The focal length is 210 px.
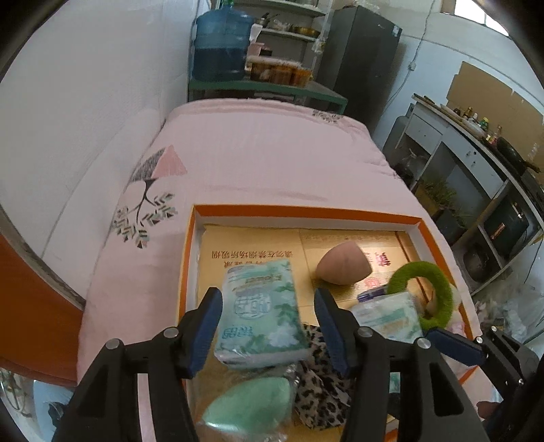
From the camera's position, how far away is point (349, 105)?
1.738 meters

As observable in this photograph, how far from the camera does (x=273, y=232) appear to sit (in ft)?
0.715

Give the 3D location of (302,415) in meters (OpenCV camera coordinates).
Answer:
(0.021, 0.117, 0.099)

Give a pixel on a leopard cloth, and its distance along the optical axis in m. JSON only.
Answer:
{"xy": [323, 391], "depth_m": 0.109}

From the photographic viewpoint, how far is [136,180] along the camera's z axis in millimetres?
249

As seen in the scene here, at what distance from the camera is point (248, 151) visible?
1.065 ft

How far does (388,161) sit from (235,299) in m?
1.767

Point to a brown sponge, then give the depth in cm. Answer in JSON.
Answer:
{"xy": [340, 265], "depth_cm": 17.1}

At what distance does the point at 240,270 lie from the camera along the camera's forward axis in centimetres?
15.3

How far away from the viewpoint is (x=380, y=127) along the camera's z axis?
1.925 meters

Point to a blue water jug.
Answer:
(221, 44)

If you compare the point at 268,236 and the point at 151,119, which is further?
the point at 151,119

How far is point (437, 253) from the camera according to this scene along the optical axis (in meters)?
0.213

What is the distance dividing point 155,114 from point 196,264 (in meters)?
0.409

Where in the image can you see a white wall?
(85, 102)

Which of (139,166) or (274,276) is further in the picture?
(139,166)

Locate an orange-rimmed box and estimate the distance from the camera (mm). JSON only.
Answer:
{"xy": [306, 213], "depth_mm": 210}

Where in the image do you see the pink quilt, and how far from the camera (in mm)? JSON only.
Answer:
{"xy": [272, 163], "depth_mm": 311}

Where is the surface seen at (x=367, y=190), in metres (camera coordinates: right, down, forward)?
(0.163, -0.079, 0.317)

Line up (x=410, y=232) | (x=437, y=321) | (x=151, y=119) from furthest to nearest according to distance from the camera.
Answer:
(x=151, y=119), (x=410, y=232), (x=437, y=321)

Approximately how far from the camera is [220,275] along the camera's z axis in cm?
18.0

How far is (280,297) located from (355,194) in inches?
9.31

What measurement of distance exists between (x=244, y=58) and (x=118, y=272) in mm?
1067
